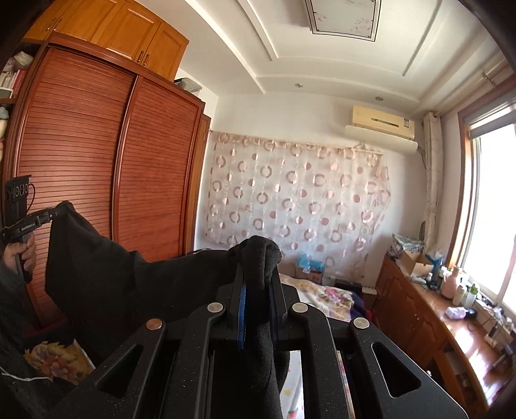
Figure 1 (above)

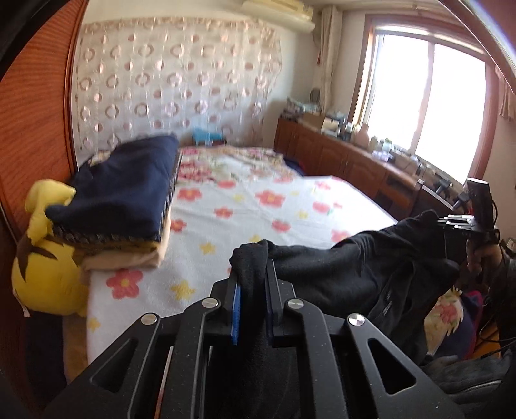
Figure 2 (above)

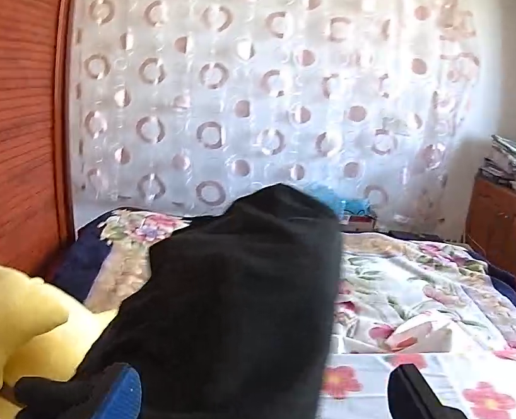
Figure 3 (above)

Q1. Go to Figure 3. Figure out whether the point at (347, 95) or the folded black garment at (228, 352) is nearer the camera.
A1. the folded black garment at (228, 352)

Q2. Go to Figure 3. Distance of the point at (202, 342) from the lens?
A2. 0.20m

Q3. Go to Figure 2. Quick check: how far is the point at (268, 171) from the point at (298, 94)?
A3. 1.57m

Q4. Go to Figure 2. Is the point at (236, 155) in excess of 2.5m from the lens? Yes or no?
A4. no

